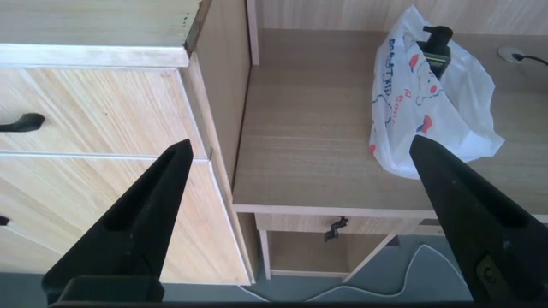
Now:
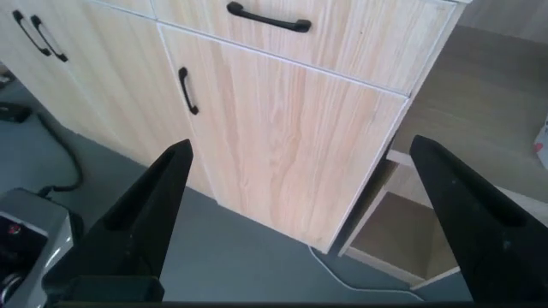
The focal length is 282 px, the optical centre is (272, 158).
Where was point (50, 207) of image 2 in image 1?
out of view
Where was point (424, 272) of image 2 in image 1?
[347, 267]
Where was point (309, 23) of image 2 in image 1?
[39, 116]
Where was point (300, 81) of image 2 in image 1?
[89, 170]
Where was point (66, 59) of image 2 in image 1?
out of view
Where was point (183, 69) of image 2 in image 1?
out of view
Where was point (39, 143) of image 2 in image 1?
out of view
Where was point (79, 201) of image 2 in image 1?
out of view
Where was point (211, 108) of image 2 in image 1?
[18, 213]
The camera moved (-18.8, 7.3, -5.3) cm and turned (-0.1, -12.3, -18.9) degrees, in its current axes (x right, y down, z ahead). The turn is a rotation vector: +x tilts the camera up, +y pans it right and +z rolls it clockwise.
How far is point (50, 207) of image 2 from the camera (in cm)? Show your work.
Match in image 1: out of view, so can't triangulate
Depth ≈ 96.9 cm
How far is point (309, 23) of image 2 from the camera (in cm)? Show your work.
Match in image 1: (39, 116)
Lens distortion: small
Without the rotation = (39, 116) rotated by (0.1, 12.3, 18.9) degrees = (147, 66)
Shift in x = 147 - 309 = -162 px
Pixels from centre = 147 - 272 = -125 px
Depth = (focal length * move right - pixels from centre * move ahead) / shift = (282 * (-18.8) - (-125) * (-5.3)) / (-162) = (-5301.6 - 662.5) / (-162) = -5964.1 / (-162) = 36.8 cm
